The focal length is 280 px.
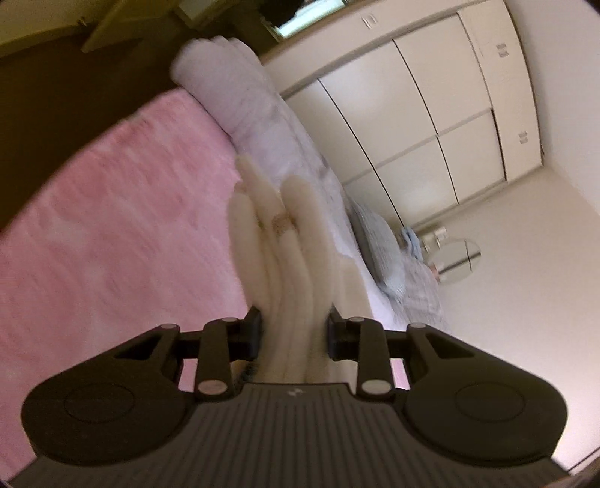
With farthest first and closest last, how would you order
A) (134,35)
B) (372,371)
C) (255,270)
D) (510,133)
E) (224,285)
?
(510,133) > (134,35) > (224,285) > (255,270) > (372,371)

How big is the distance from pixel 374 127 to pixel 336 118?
281 mm

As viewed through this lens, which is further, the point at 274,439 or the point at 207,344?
the point at 207,344

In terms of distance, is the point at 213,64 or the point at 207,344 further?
the point at 213,64

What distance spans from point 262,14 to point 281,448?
9.345 feet

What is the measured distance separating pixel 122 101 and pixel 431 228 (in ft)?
8.328

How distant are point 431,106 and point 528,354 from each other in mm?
1923

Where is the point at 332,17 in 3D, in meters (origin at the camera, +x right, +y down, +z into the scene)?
(0.238, -1.409, 1.298)

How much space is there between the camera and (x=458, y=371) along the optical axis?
62 mm

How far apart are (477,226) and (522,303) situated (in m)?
0.834

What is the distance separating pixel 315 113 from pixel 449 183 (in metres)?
1.317

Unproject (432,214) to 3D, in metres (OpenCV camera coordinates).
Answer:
(1.287, -0.319, 2.422)

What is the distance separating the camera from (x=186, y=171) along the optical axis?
17.34 inches

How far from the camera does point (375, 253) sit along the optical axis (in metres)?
1.018

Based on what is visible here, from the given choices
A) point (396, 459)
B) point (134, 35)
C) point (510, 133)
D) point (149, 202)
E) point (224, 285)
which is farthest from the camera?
point (510, 133)

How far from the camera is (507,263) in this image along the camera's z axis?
1.837 m

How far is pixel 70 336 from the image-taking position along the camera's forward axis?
0.191 metres

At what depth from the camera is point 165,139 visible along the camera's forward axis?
16.26 inches

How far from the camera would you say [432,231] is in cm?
240.1

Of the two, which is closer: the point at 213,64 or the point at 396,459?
the point at 396,459

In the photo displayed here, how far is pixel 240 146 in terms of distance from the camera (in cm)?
60.8

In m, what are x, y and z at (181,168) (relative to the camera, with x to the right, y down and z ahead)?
(-0.185, -0.132, 0.431)

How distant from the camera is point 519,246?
1829 mm
